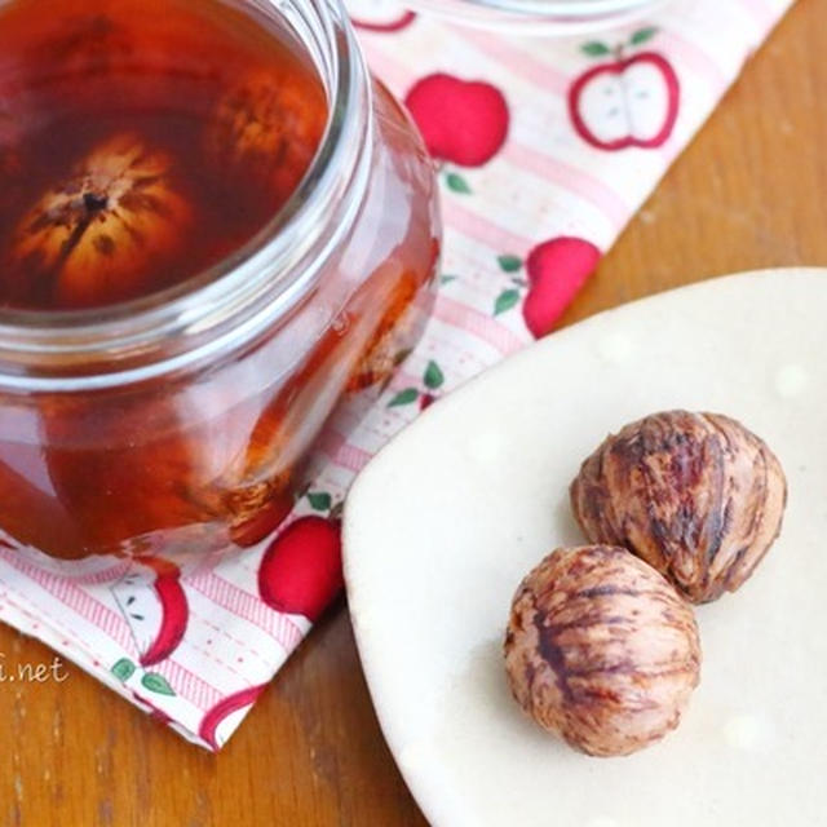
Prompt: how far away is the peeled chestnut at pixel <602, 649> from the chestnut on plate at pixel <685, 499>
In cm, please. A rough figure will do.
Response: Around 3 cm.

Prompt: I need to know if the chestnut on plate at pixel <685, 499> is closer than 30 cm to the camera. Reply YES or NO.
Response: NO

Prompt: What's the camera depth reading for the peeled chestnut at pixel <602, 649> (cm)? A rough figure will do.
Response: I'd say 38 cm.

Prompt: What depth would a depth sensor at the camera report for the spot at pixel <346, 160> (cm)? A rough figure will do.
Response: About 39 cm from the camera.

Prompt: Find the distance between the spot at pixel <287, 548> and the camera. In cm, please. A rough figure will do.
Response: The spot at pixel <287, 548> sits about 43 cm away.

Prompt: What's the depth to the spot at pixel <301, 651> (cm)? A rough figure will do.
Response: Approximately 42 cm.

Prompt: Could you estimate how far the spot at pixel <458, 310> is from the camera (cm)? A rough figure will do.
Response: Roughly 45 cm.

